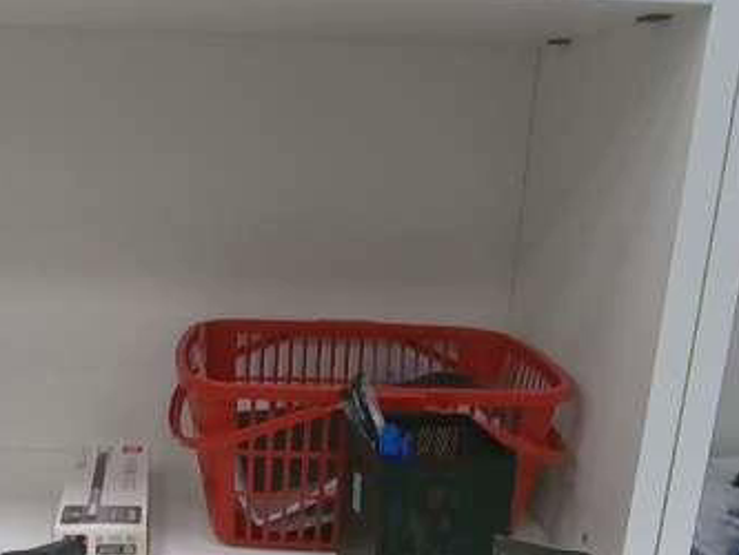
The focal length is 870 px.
Prompt: At what distance from the camera does the black pen holder at pixel column 420, row 536 appear? Answer in cm.
Response: 43.1 cm.

Prompt: farther from camera: the surface at column 638, row 347 or the surface at column 156, row 462?
Response: The surface at column 156, row 462.

Prompt: How long would a straight line from the surface at column 98, row 362 to the surface at column 555, row 105 be? Answer in cm.
Response: 39.0 cm.

